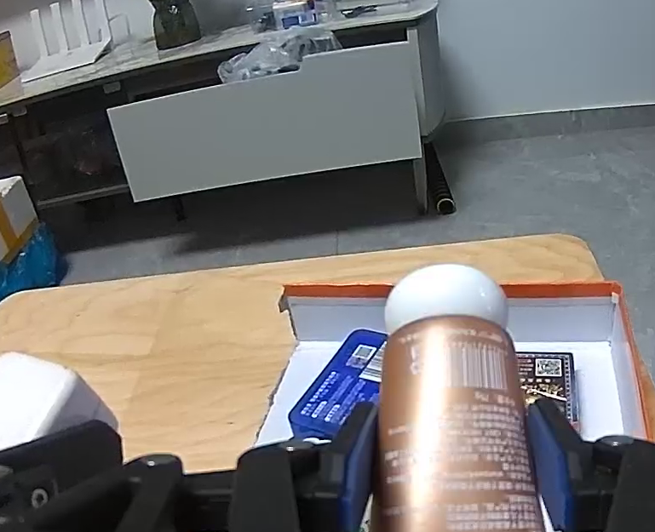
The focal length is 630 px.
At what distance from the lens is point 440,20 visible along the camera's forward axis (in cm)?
151.5

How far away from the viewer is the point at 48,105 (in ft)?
4.359

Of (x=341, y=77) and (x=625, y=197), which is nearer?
(x=341, y=77)

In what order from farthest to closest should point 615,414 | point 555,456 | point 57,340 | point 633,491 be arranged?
point 57,340
point 615,414
point 555,456
point 633,491

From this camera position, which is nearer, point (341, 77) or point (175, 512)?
point (175, 512)

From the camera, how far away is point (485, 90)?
1.617 meters

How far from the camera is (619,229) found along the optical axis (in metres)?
1.218

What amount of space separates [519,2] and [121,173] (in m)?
1.063

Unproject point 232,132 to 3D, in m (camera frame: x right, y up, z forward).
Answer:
(-0.187, 0.254, 1.194)

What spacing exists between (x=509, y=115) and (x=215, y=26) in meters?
0.820

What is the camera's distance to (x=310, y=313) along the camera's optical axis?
1.457 ft

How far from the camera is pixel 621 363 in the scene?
344 millimetres

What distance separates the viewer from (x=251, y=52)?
1180 mm

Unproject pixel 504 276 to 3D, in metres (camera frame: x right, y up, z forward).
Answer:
(0.140, -0.008, 0.487)

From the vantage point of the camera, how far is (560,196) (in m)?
1.375

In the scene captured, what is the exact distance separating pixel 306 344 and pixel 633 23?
4.799ft

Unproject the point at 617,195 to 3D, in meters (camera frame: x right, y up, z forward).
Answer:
(0.659, 0.165, 1.340)

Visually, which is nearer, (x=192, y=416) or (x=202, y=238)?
(x=192, y=416)

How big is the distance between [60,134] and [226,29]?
45.5 cm

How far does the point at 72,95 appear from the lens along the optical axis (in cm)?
131.7

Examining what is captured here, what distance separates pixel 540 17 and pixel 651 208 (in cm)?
58.9

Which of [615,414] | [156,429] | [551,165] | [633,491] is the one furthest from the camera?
[551,165]

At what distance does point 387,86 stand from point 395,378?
1.072 m
